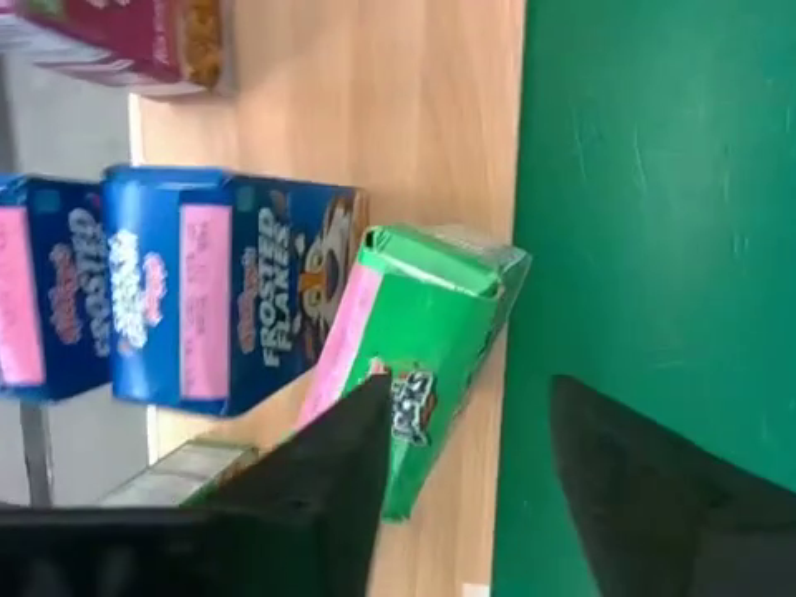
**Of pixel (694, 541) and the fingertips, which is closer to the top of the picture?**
The fingertips

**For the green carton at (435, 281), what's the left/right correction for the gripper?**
0.3 in to the left

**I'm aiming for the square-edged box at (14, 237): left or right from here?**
Left

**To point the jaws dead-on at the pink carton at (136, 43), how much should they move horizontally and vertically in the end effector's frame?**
4.6 in to the left / 3.1 in up

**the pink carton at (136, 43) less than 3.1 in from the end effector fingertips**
No

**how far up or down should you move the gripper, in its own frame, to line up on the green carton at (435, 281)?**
0.6 in up

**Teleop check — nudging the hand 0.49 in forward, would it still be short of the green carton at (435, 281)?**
Yes

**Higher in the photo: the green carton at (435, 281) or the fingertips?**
The green carton at (435, 281)

